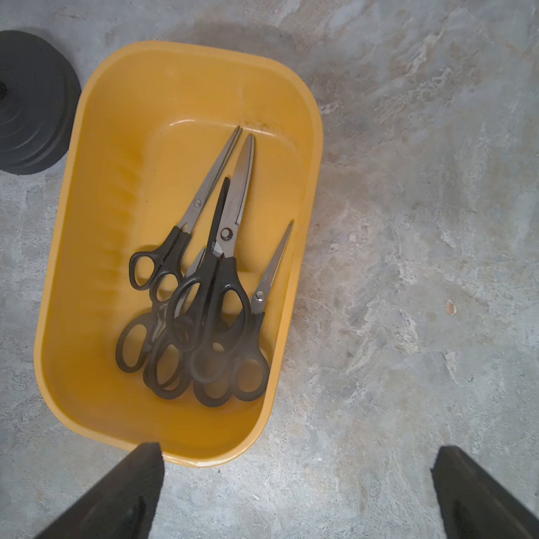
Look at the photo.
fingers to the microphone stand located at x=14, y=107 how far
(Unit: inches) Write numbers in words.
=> Fourteen inches
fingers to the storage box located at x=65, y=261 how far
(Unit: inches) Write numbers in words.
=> Eight inches
